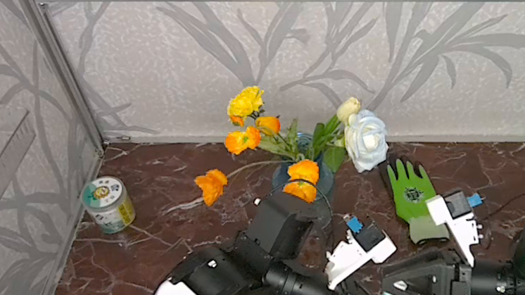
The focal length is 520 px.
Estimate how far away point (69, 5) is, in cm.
100.2
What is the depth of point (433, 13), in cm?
102.9
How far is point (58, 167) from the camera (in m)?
1.112
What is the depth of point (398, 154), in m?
1.208
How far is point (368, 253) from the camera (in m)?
0.607
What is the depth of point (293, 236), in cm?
57.7
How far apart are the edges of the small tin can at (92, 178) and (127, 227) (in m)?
0.119
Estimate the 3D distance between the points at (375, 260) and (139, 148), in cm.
81.4
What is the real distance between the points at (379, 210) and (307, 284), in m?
0.527
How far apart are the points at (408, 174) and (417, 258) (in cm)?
49.9
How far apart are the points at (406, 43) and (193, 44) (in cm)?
44.3
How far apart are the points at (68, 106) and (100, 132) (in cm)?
10.7
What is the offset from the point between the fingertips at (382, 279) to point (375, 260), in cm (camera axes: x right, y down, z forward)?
-1.3, -2.9, -3.7
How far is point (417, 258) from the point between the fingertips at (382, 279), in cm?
5.6
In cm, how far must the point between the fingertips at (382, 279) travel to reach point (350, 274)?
6.4
